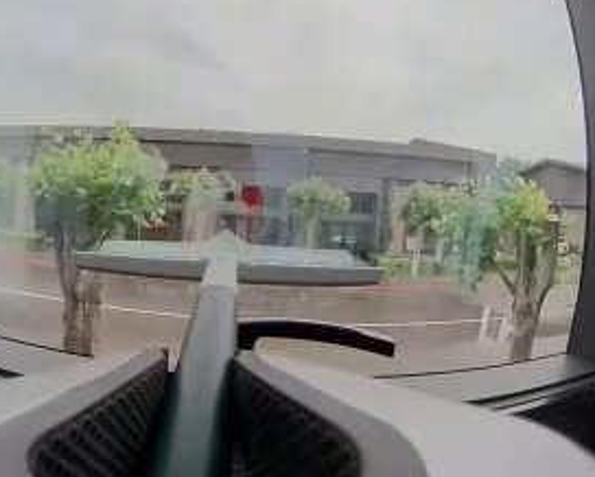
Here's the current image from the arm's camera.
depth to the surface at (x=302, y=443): 8 centimetres.
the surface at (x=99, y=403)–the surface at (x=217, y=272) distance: 10 centimetres.
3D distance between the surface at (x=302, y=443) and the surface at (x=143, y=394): 4 centimetres.
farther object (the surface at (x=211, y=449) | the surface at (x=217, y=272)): The surface at (x=217, y=272).
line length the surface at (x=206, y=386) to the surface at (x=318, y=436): 4 centimetres.
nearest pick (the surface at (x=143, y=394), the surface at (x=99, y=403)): The surface at (x=99, y=403).
